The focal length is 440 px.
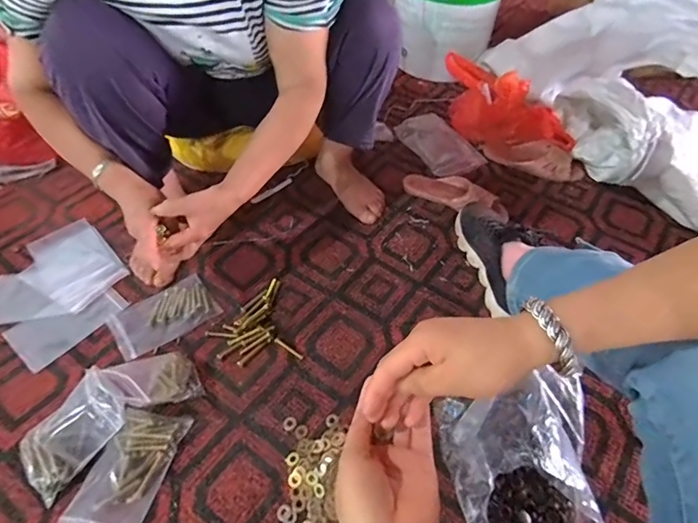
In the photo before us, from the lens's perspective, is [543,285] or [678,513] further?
[543,285]

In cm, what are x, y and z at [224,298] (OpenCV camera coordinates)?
(-20.2, 5.9, 73.7)

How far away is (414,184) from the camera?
884mm

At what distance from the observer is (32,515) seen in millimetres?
559

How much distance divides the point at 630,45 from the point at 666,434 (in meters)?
0.959

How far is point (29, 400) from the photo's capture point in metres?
0.647

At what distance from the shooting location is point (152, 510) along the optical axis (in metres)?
0.553

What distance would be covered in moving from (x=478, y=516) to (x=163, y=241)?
20.70 inches

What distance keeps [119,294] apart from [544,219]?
2.572ft

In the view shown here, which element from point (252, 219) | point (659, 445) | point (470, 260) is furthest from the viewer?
point (252, 219)

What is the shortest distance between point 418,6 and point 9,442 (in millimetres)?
1118

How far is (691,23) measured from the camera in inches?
35.92

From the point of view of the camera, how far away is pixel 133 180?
0.640 m

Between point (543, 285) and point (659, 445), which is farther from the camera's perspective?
point (543, 285)

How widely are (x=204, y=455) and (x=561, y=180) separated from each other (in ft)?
2.706

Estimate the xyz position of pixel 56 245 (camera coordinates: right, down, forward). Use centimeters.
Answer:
(-51.2, -3.0, 80.5)

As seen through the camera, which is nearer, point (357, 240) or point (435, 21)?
point (357, 240)

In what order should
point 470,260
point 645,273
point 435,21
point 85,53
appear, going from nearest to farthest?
1. point 645,273
2. point 85,53
3. point 470,260
4. point 435,21

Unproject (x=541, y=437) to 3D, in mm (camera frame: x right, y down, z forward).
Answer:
(212, 193, 477)

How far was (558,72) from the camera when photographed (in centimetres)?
99.5

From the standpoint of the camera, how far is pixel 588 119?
3.025 ft

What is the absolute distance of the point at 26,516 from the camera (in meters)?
0.559

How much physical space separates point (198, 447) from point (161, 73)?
0.510m
